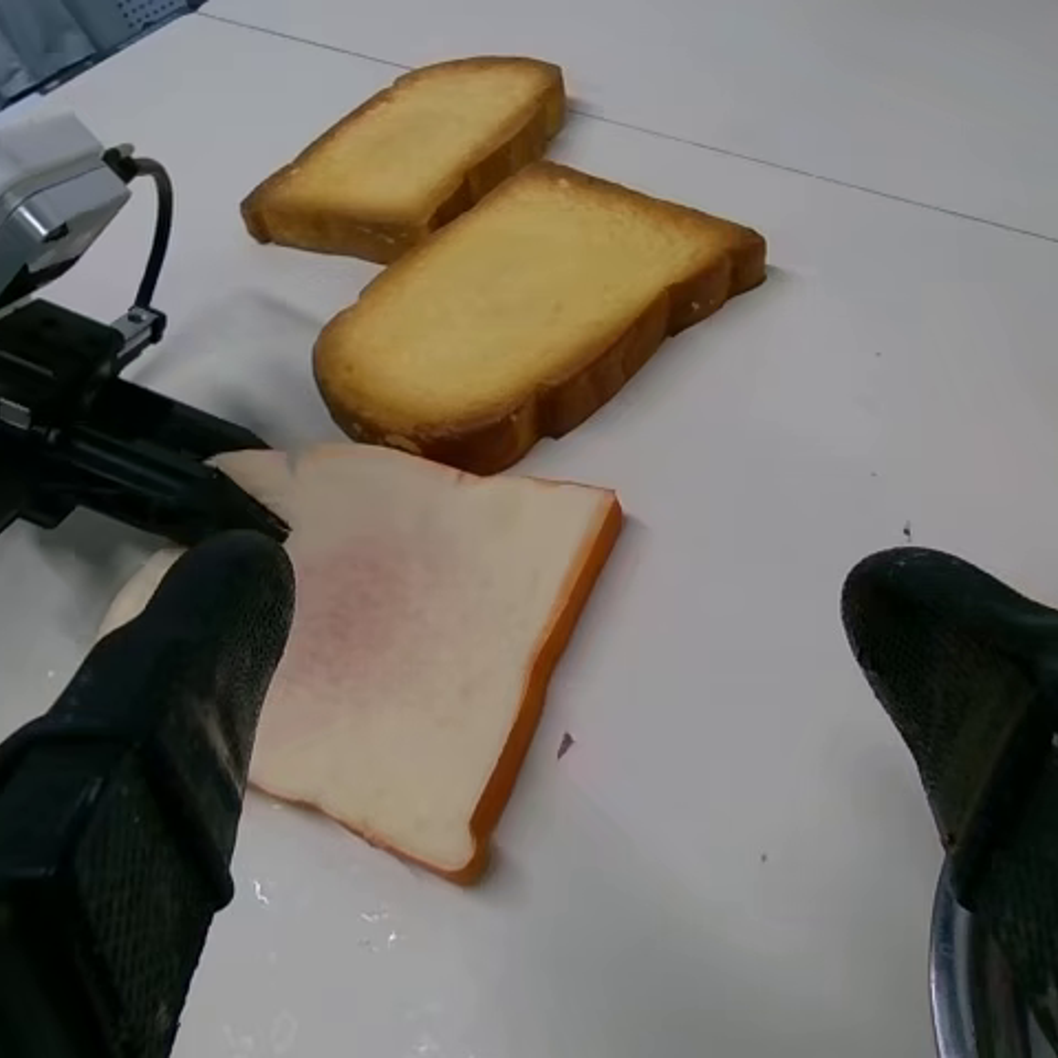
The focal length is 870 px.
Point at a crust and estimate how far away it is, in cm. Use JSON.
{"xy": [378, 241], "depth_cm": 34.6}
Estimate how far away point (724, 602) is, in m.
0.224
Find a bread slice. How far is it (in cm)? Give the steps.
Pixel: (450, 131)
Edge pixels: (291, 246), (545, 63)
Apparent size = √((545 - 291)² + (246 - 63)²) = 313 px
True size ≈ 14.3 cm
Depth = focal length × true size / apparent size = 870 × 14.3 / 313 = 39.7 cm
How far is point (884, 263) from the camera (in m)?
0.287
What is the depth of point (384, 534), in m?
0.249
